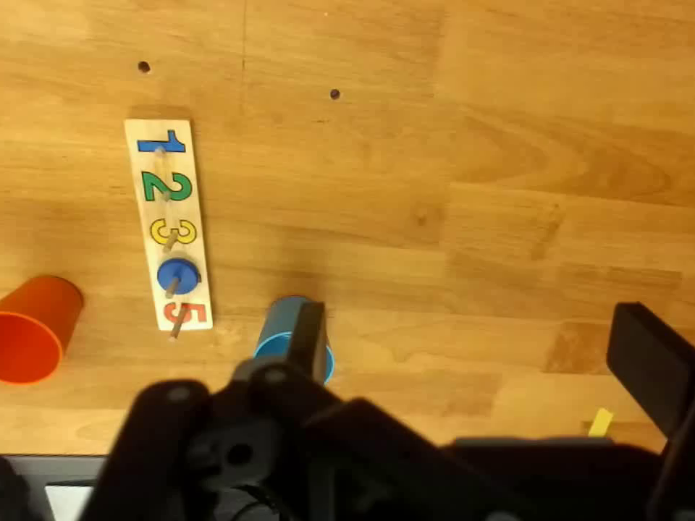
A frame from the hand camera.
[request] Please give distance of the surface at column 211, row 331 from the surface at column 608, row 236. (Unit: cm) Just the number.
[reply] 43.7
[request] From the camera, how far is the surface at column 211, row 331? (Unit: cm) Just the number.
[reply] 57.7
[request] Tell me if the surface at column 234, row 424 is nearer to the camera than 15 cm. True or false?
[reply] true
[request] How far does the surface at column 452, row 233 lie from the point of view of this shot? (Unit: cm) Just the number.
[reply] 54.1
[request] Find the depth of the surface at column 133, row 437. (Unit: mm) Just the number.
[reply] 94
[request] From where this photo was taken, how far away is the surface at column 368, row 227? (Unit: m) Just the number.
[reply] 0.532
